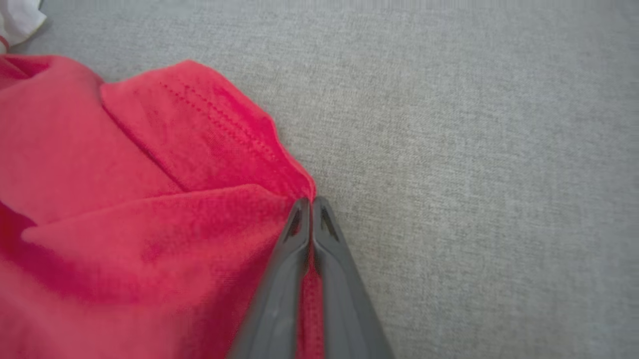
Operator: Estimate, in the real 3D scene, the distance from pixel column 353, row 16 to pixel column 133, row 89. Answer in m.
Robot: It comes to 0.123 m.
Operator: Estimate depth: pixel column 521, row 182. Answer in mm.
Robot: Roughly 102 mm.
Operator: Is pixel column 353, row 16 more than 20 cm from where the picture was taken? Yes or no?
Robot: no
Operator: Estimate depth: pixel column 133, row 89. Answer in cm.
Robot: About 11.7 cm from the camera.
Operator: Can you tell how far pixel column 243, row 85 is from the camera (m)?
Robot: Depth: 0.123 m.
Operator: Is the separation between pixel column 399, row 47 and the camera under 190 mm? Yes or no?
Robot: yes
